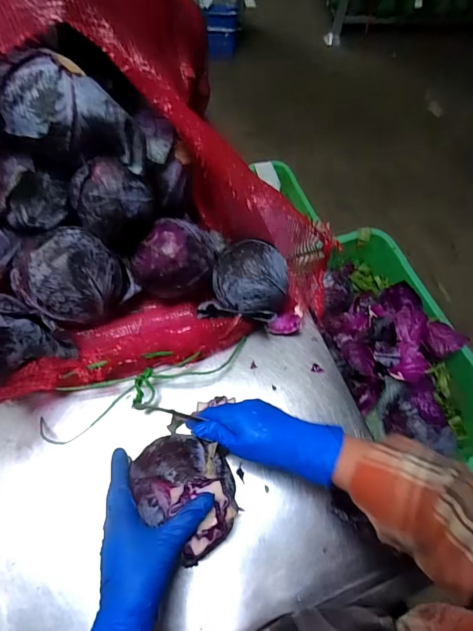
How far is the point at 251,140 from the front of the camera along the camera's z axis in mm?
1849

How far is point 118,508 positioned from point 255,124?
190.9 cm

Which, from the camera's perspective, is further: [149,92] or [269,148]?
[269,148]

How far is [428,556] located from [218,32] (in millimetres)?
2393

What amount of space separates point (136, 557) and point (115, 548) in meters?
0.024

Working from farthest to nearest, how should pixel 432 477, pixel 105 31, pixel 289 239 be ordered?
pixel 289 239 → pixel 105 31 → pixel 432 477

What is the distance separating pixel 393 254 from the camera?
3.024 feet

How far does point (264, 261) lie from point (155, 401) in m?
0.248

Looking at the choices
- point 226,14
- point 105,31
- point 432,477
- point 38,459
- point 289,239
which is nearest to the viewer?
point 432,477

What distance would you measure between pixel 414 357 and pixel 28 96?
796 millimetres

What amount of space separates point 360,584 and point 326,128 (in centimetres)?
185.3

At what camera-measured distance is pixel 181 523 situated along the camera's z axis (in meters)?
0.343

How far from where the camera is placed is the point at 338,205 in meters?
1.788

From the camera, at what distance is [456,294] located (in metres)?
1.499

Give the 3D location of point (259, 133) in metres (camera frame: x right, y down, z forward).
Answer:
(0.119, -0.933, 1.845)

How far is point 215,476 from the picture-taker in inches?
14.72

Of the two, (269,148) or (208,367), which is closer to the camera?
(208,367)

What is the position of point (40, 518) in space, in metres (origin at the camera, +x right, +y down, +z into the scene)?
(-0.243, 0.252, 0.445)

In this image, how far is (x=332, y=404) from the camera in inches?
20.55

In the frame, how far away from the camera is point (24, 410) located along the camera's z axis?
1.637 feet

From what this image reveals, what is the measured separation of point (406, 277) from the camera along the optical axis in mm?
893

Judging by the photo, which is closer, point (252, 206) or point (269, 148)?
point (252, 206)

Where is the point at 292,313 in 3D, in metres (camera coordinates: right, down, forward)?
(0.086, -0.003, 0.558)
